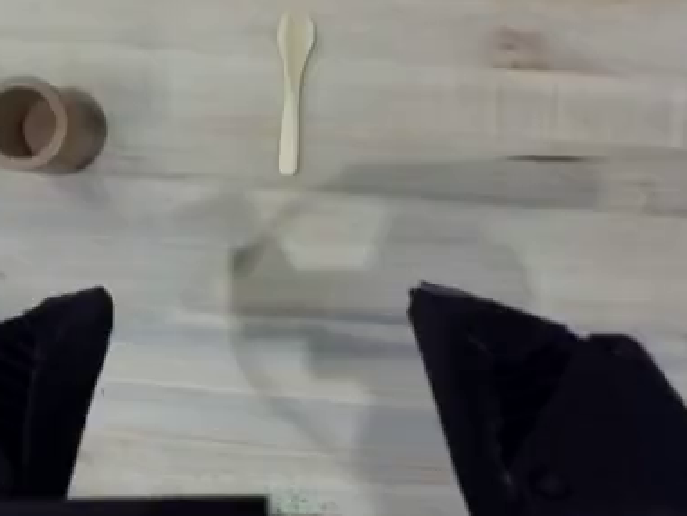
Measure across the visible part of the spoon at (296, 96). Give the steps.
Actual span: about 10.9 cm
Opposite edges: (296, 13), (296, 175)
Span in the image = 175 - 13 = 162 px
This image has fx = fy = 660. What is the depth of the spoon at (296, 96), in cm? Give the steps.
Depth = focal length * actual span / span in the image = 660 * 10.9 / 162 = 44.4 cm
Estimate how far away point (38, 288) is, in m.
0.47
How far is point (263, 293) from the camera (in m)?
0.46
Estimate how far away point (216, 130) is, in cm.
45.2
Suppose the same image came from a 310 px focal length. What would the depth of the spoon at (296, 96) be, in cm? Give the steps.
Depth = focal length * actual span / span in the image = 310 * 10.9 / 162 = 20.9 cm
